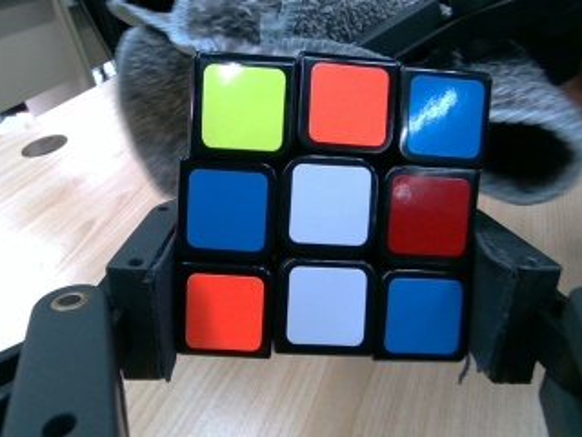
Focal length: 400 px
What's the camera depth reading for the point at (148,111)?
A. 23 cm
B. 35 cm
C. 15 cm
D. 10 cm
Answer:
C
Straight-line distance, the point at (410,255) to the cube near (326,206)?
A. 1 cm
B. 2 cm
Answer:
B
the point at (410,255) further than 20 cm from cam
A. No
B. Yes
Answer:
A
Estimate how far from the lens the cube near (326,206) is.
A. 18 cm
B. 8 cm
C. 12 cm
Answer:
B
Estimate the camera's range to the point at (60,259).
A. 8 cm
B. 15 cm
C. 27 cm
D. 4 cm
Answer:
C
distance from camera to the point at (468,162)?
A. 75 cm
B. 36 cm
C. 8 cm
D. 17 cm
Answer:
C
